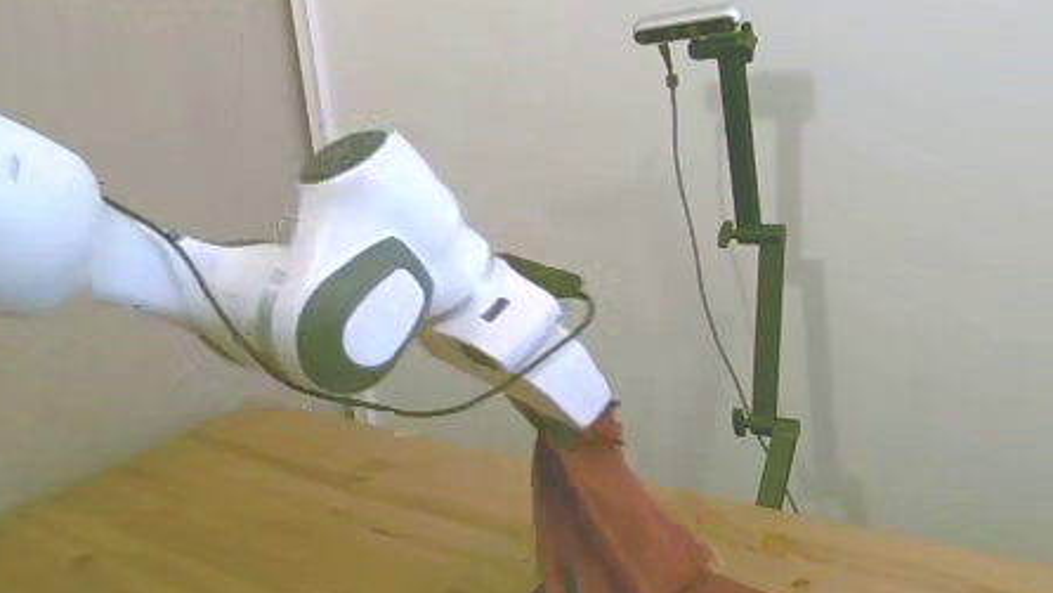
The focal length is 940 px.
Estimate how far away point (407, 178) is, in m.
0.629
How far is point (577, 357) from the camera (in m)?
0.664
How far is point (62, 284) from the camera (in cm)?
50.0
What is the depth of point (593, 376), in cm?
67.2
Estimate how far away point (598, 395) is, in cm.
67.7
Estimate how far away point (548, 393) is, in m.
0.659
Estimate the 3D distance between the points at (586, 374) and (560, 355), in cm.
2.6
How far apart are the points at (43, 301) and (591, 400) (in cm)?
37.8
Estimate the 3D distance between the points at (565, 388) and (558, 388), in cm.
0.6
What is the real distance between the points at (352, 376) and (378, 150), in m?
0.150
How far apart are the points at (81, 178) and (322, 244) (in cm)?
16.8
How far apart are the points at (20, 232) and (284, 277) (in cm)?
19.5
